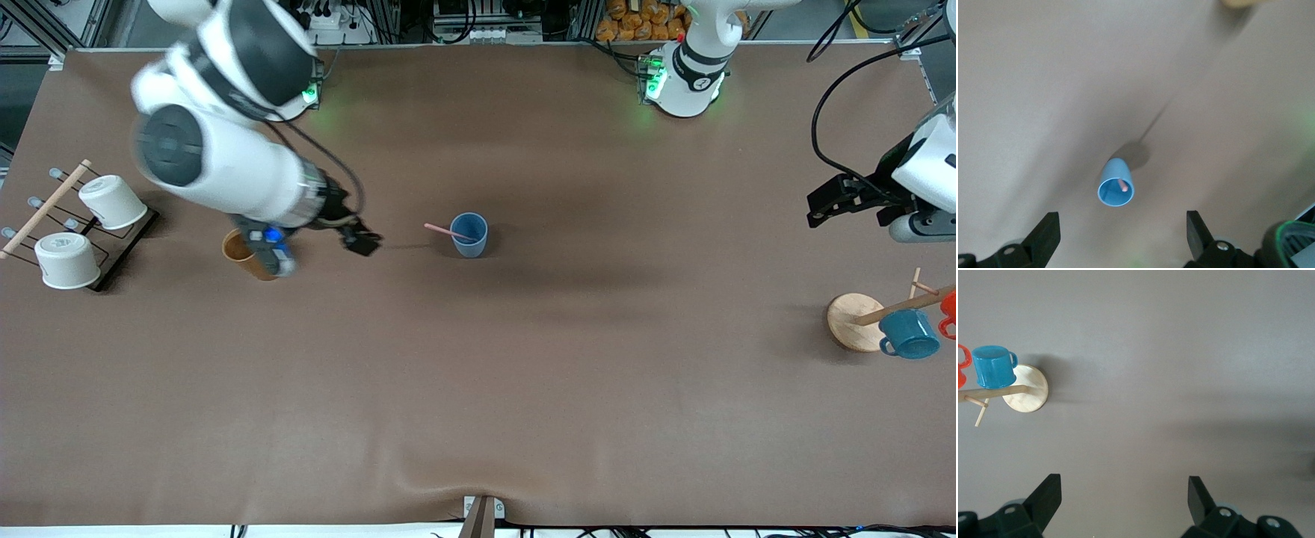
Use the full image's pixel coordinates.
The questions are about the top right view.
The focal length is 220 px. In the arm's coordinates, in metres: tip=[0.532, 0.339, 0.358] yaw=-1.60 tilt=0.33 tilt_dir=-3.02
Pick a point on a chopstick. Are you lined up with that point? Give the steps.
Chopstick: at (1122, 184)
Spot straight below the gripper: (1123, 94)
Offset right in the image ≈ -0.007 m
Offset up in the image ≈ -0.191 m
Image right, in the arm's axes = (cos(yaw), sin(yaw)) = (cos(-1.60), sin(-1.60)) = (-0.029, -1.000)
Image up, in the arm's axes = (-sin(yaw), cos(yaw)) = (1.000, -0.029)
Move = offset right × image right + offset up × image up = -0.007 × (-0.029, -1.000) + (-0.191) × (1.000, -0.029) = (-0.191, 0.013) m
Target = tip + move = (0.532, 0.339) + (-0.191, 0.013) = (0.341, 0.352) m
Distance to move = √((-0.191)² + 0.013²) = 0.191 m
Lined up (within 0.02 m)? 0.191 ≥ 0.02, so no
